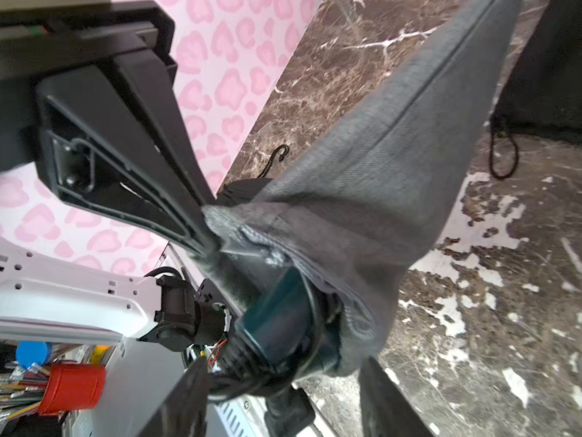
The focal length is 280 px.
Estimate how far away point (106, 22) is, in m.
0.118
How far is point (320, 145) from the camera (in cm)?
11.3
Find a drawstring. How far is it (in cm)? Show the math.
Pixel: (498, 127)
Opposite edges: (503, 180), (505, 128)
Apparent size = √((505 - 503)² + (180 - 128)²) = 52 px
Actual size ≈ 6.0 cm
Distance = focal length × actual size / apparent size = 280 × 6.0 / 52 = 32.3 cm
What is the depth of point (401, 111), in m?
0.103
